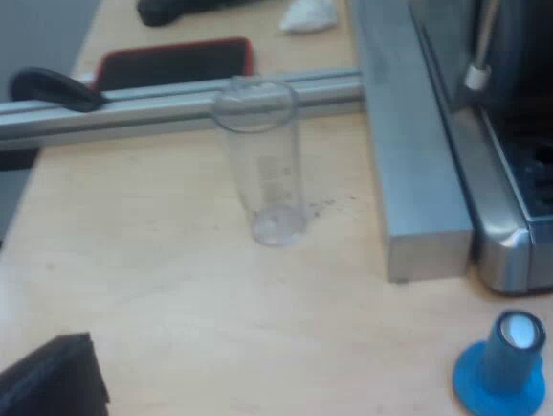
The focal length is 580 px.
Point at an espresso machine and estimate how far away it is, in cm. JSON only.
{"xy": [519, 58], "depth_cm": 39.1}
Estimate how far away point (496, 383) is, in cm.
30.6
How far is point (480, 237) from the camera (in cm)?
35.5
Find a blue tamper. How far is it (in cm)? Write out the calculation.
Pixel: (498, 380)
Edges: (455, 367), (541, 368)
Size in the image = √((541 − 455)² + (368 − 367)²) = 86 px
Actual size ≈ 4.6 cm
Depth = focal length × actual size ÷ size in the image = 580 × 4.6 ÷ 86 = 31.0 cm
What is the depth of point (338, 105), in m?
0.505
